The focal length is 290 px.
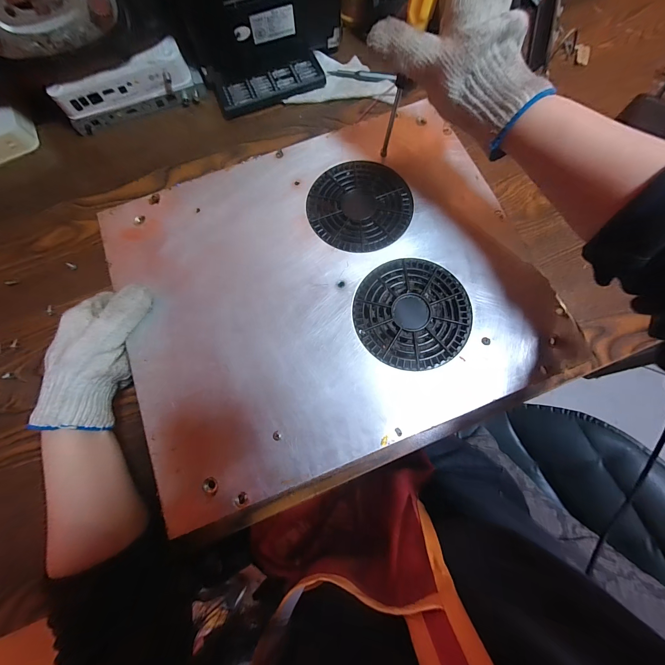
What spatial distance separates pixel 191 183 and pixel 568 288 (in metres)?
0.459

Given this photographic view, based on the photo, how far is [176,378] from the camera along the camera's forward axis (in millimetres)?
270

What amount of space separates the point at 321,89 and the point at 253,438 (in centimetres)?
48.5

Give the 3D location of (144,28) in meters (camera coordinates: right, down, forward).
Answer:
(-0.230, -0.371, 0.353)

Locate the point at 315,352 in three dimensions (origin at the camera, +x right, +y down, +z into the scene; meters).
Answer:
(-0.016, 0.019, 0.273)

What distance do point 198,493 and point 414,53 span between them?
398mm

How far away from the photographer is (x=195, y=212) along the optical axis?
0.312m

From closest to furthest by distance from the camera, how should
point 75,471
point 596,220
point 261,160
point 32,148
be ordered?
point 596,220 < point 75,471 < point 261,160 < point 32,148

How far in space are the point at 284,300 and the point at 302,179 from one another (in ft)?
0.461

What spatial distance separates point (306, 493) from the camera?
308 millimetres

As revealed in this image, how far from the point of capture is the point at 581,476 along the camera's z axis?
0.519 m

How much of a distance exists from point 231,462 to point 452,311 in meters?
0.246

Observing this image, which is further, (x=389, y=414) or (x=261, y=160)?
(x=261, y=160)

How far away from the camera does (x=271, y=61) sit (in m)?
0.416

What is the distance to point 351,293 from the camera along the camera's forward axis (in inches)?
11.23

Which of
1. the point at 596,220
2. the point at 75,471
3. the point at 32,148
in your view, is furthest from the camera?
the point at 32,148

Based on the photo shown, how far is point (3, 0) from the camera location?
28.8cm

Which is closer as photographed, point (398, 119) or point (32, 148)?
point (398, 119)

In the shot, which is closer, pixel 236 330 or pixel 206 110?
pixel 236 330

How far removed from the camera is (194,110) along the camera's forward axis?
16.78 inches

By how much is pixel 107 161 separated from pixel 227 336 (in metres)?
0.394

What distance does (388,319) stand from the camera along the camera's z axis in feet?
0.917

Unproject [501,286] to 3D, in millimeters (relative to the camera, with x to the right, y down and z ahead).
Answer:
(166, -45, 284)
